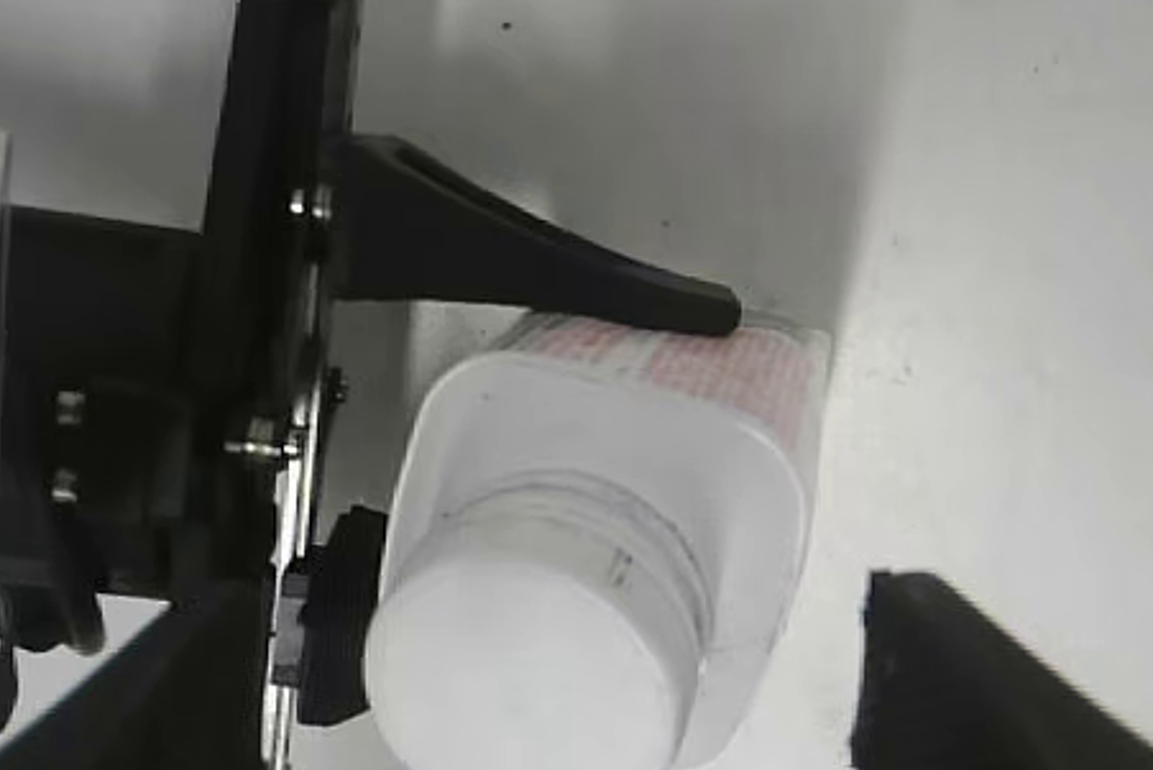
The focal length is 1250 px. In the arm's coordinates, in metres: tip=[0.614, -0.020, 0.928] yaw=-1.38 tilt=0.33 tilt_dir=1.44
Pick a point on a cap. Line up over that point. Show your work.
Cap: at (515, 697)
Where the gripper would land: (618, 572)
Offset right in the image ≈ -0.010 m
Offset up in the image ≈ -0.014 m
Image right, in the arm's axes = (cos(yaw), sin(yaw)) = (cos(-1.38), sin(-1.38)) = (0.190, -0.982)
Image up, in the arm's axes = (-sin(yaw), cos(yaw)) = (0.982, 0.190)
Move = offset right × image right + offset up × image up = -0.010 × (0.190, -0.982) + (-0.014) × (0.982, 0.190) = (-0.016, 0.007) m
Goal = tip + move = (0.614, -0.020) + (-0.016, 0.007) = (0.598, -0.013) m
Distance to move = √((-0.016)² + 0.007²) = 0.017 m
Already lined up (within 0.02 m)? 0.017 < 0.02, so yes
